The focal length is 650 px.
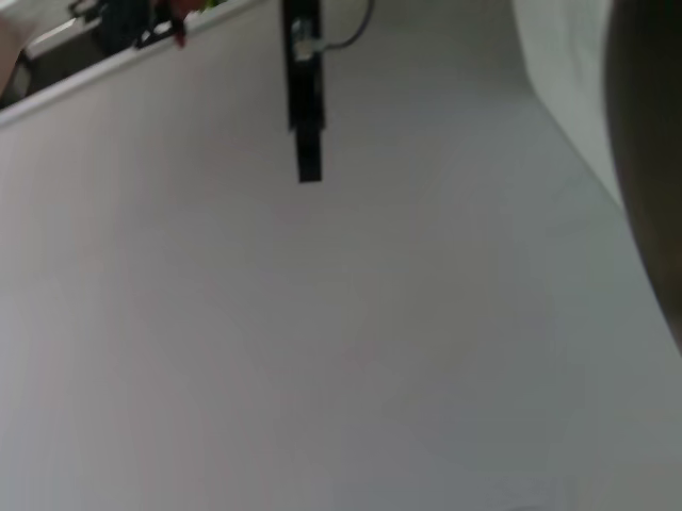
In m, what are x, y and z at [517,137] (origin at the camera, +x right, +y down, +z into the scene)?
(0.180, -0.119, 0.640)

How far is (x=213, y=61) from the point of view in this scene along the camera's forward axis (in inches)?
35.67

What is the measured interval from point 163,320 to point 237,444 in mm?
172

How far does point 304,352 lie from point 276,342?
1.28 inches

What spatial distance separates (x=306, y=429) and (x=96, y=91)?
667mm

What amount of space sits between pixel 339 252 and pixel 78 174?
0.424 meters

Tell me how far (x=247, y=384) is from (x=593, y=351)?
289mm

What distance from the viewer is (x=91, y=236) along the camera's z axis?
2.552 feet

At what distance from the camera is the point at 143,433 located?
0.588 m

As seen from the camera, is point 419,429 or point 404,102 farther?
point 404,102

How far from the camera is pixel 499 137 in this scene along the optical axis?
0.648m

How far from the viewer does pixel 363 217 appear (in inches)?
25.53

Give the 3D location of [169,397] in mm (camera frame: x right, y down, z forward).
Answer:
(-151, 129, 602)

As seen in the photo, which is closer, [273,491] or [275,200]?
[273,491]

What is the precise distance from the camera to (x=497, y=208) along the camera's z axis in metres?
0.599

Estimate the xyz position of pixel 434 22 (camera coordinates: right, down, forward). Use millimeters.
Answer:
(121, -284, 787)

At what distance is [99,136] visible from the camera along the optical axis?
2.934 ft

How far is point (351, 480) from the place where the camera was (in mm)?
495

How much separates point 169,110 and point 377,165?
342mm

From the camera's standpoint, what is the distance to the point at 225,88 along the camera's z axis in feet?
2.816

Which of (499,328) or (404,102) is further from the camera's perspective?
(404,102)
